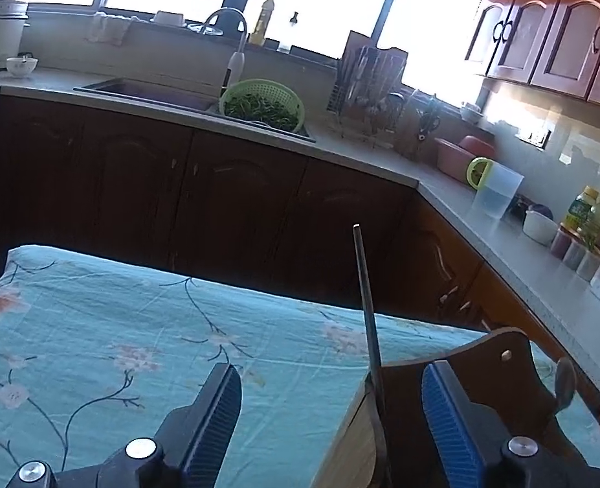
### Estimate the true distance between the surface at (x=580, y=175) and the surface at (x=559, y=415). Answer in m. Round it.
1.17

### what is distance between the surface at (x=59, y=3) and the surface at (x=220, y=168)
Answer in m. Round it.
1.32

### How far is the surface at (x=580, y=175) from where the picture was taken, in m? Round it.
1.22

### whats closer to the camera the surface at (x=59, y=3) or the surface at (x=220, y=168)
surface at (x=220, y=168)

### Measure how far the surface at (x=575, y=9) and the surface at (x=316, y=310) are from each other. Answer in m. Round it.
1.33

